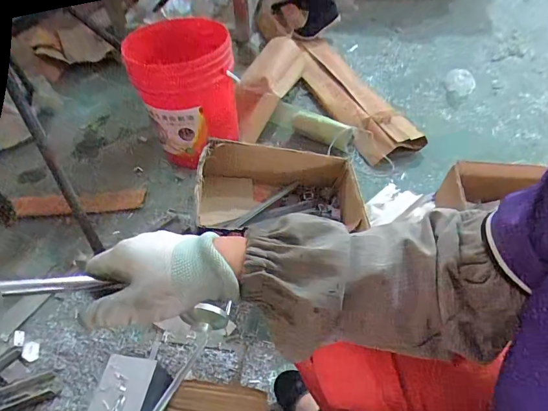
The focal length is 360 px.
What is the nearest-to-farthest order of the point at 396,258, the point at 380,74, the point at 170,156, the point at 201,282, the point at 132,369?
the point at 201,282 < the point at 396,258 < the point at 132,369 < the point at 170,156 < the point at 380,74

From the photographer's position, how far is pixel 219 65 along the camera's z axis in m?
0.934

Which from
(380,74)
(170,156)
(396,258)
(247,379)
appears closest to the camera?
(396,258)

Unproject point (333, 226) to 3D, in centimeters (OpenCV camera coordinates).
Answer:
(4.9, 1.7, 30.0)

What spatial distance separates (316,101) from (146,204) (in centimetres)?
74.9

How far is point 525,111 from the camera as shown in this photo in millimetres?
1230

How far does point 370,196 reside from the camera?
3.627ft

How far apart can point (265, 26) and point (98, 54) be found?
83.5 centimetres

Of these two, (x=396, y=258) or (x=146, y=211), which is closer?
(x=396, y=258)

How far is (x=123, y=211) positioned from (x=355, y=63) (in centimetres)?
112.0

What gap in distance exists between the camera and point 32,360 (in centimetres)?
78.6

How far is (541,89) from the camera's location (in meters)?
1.289

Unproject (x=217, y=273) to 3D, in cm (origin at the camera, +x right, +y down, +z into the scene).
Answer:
(-4.1, 5.0, 26.4)

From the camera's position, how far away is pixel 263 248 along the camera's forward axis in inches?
10.92

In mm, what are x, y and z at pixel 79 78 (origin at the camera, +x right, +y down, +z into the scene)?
(-900, -587, 1680)

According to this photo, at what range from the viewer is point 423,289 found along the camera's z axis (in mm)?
286

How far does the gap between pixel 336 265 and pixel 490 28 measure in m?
1.750

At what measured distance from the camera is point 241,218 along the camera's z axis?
2.916 ft

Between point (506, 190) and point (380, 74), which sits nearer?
point (506, 190)

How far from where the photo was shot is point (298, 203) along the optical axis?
97.3 cm

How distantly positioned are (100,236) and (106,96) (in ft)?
3.417

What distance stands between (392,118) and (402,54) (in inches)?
20.23
